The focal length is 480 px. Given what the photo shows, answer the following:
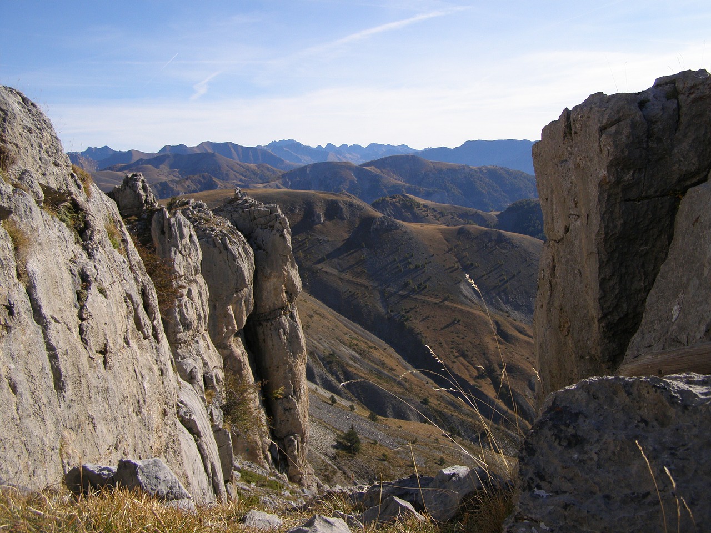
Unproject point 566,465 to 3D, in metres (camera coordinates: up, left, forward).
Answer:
(-1.41, -1.49, 3.37)

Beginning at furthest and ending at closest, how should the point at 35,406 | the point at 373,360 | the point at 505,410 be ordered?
the point at 373,360 → the point at 505,410 → the point at 35,406

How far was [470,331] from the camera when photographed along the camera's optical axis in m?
79.2

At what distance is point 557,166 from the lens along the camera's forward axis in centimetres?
788

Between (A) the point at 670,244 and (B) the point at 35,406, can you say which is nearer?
(B) the point at 35,406

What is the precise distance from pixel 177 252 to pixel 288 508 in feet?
26.8

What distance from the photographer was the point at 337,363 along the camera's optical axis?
56.9 metres

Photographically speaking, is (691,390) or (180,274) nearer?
(691,390)

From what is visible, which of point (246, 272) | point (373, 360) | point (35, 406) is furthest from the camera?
point (373, 360)

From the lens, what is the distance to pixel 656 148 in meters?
6.09

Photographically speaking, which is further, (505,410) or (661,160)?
(505,410)

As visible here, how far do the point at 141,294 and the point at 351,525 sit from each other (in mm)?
5889

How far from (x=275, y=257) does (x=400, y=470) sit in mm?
17148

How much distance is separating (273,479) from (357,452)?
1390cm

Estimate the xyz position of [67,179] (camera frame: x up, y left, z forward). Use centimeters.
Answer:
(138, 457, 757)

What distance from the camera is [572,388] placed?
3.69m

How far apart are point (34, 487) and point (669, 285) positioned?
23.1 ft

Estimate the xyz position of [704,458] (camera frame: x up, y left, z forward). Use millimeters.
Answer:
(-1208, -2193, 3000)

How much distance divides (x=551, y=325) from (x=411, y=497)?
3.79m

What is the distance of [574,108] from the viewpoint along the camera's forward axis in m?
7.19

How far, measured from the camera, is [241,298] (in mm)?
18922

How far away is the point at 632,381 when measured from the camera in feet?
11.3

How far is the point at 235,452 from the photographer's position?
58.7 feet
